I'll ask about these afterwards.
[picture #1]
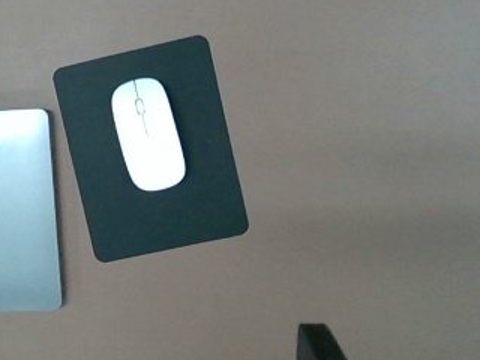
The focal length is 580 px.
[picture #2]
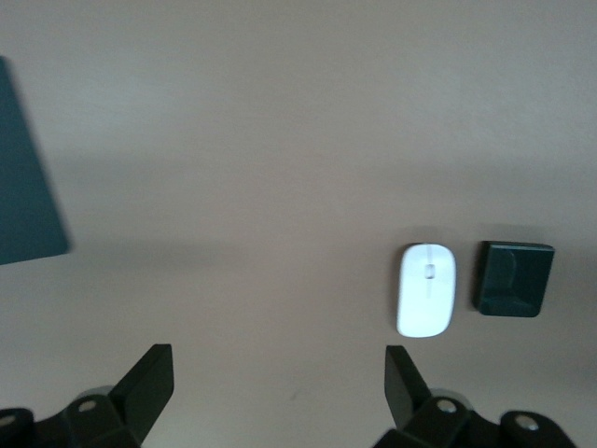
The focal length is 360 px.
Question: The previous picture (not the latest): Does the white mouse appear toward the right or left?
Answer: left

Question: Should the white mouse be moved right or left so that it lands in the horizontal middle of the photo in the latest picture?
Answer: left

